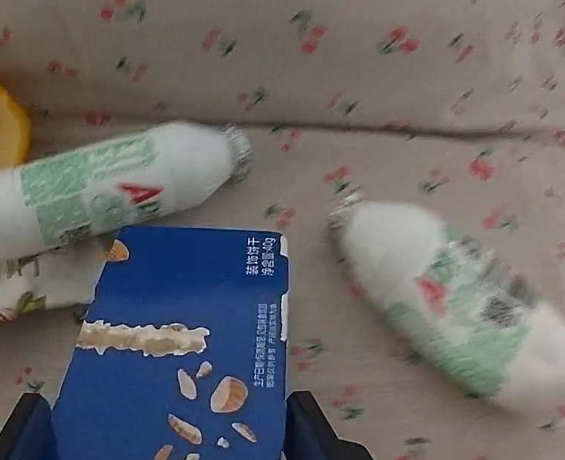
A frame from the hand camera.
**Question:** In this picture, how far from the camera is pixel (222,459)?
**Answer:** Pixel (222,459) sits 3.7 inches from the camera.

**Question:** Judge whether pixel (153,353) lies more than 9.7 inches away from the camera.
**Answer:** no

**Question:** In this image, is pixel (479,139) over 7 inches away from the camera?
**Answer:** yes

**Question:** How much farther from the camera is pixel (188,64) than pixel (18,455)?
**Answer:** Along the optical axis, pixel (188,64) is offset behind pixel (18,455) by 4.5 inches.

